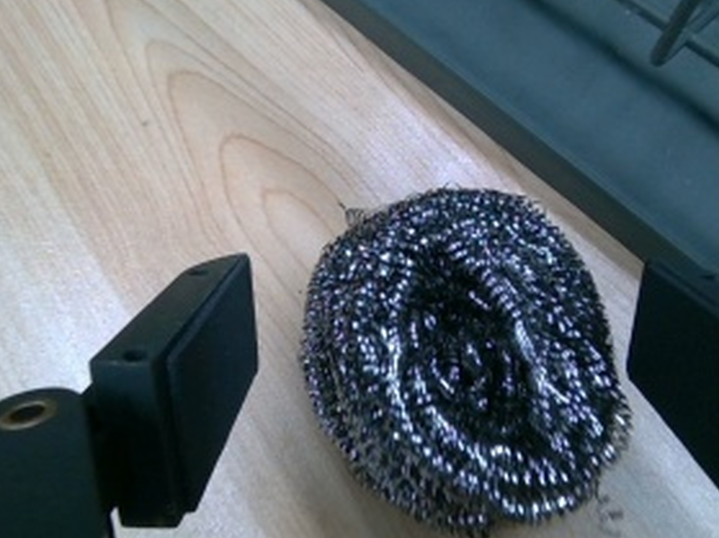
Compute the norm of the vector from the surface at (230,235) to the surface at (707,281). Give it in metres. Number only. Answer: 0.111
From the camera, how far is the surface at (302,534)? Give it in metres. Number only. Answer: 0.124
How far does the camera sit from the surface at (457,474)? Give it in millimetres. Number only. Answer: 89
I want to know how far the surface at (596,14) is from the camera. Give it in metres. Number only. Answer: 0.153
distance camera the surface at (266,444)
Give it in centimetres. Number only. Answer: 13.1
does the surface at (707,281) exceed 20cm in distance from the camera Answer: No.
